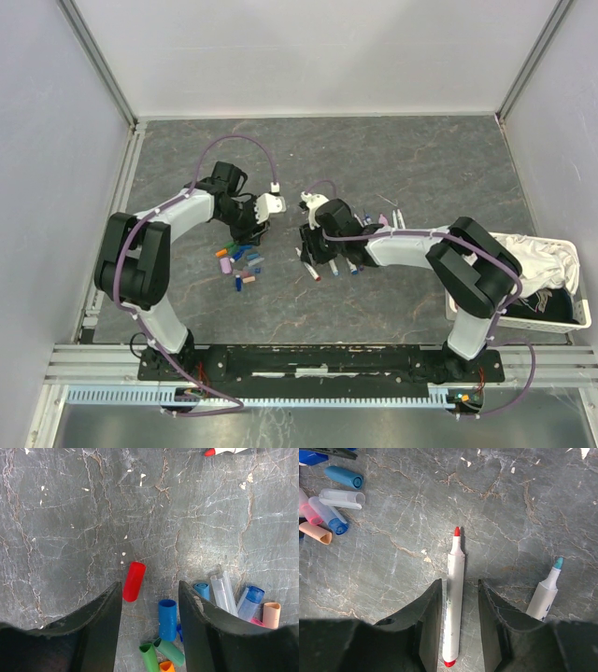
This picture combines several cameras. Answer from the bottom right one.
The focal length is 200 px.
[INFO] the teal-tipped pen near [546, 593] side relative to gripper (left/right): right
